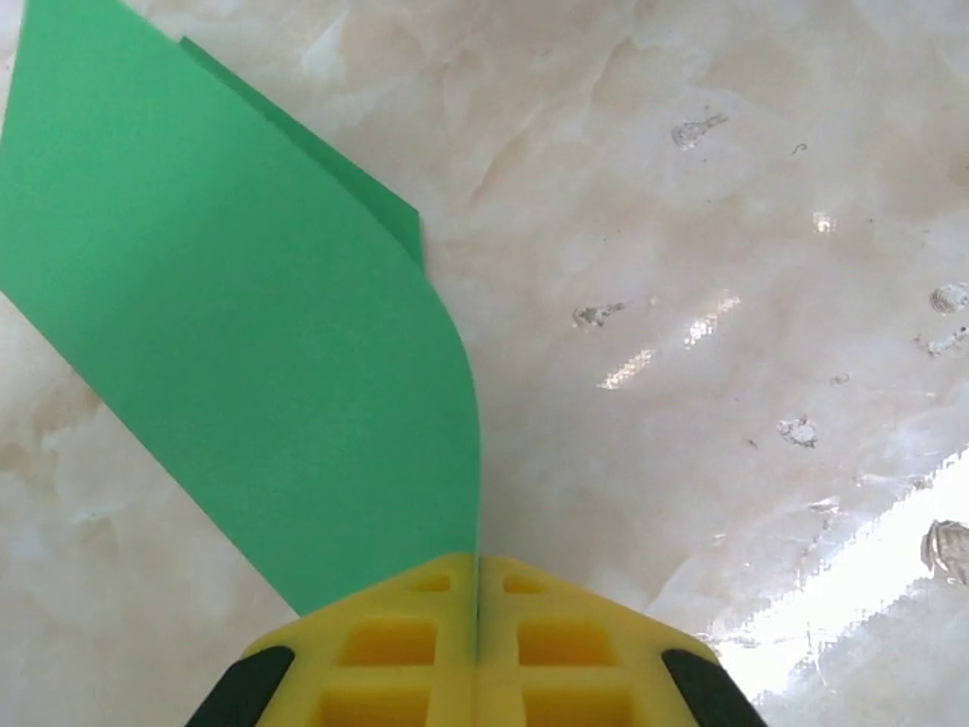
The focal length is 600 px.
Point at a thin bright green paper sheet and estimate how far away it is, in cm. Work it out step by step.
Position in the image: (253, 324)
Endpoints: (111, 404), (346, 190)
Span in pixels = sqrt((346 - 111)^2 + (404 - 190)^2) = 318 px
Actual span: about 8.6 cm
Depth = focal length * actual span / span in pixels = 600 * 8.6 / 318 = 16.2 cm
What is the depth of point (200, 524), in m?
0.160
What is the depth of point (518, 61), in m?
0.159
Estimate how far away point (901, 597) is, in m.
0.132
